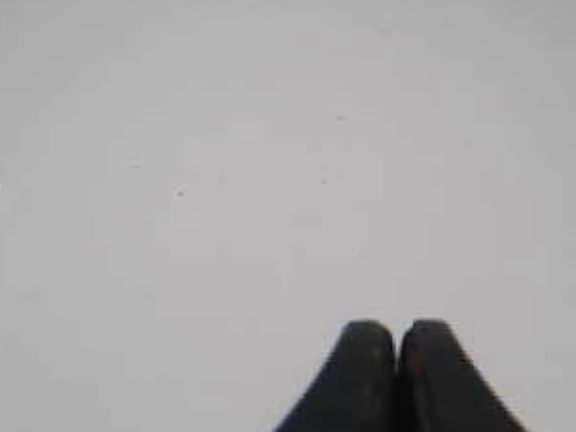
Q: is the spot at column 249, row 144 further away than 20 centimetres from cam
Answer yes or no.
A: Yes.
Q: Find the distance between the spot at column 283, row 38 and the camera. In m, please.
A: 0.595 metres.
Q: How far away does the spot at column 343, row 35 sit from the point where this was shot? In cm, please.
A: 59.7 centimetres.
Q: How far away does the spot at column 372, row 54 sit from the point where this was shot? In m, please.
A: 0.573 metres.
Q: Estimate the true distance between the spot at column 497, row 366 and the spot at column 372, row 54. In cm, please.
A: 27.1 centimetres.
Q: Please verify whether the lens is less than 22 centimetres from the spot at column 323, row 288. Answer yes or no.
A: No.
